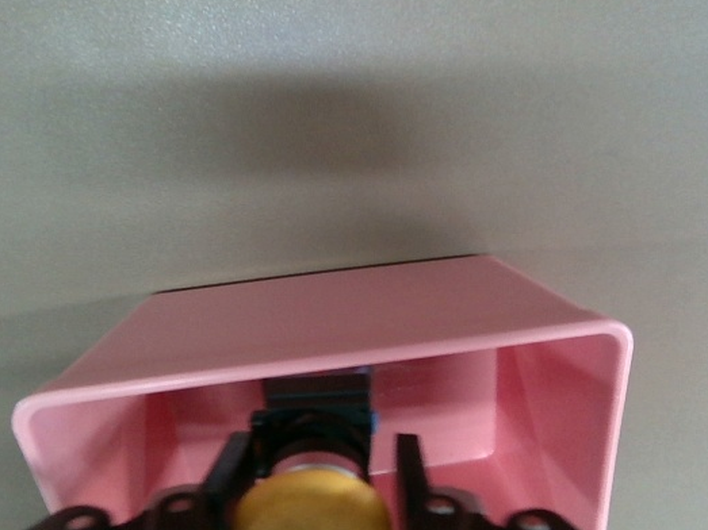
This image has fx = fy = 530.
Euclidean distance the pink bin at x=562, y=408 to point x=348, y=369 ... 0.067m.
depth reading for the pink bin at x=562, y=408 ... 0.158m.
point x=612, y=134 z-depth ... 0.179m.
